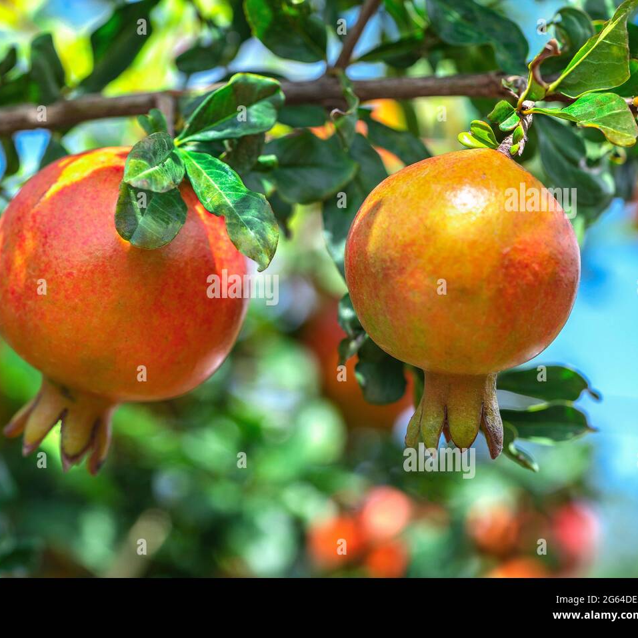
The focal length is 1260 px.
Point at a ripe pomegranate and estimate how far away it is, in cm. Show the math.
Position in the image: (104, 302)
Opposite edges: (83, 153), (96, 471)
Size in pixels = sqrt((96 - 83)^2 + (471 - 153)^2) = 318 px
True size: about 9.7 cm
Depth = focal length * true size / size in pixels = 1260 * 9.7 / 318 = 38.4 cm
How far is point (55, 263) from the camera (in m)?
0.38
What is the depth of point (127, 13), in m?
0.49
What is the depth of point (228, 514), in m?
0.69
